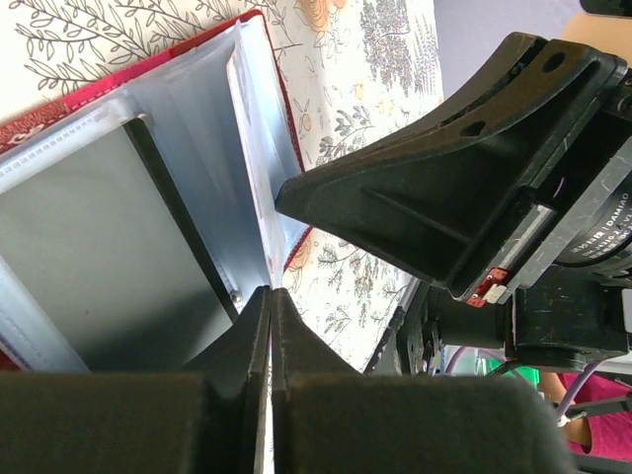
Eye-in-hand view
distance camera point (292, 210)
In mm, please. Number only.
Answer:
179
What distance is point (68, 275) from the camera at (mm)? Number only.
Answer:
94
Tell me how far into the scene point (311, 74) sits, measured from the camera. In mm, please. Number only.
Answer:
235
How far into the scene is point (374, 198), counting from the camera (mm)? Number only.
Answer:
178
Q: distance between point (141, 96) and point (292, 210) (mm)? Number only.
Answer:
77
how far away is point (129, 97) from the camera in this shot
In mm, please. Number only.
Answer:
117
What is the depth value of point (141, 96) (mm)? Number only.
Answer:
121
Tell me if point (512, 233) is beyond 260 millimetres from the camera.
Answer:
no
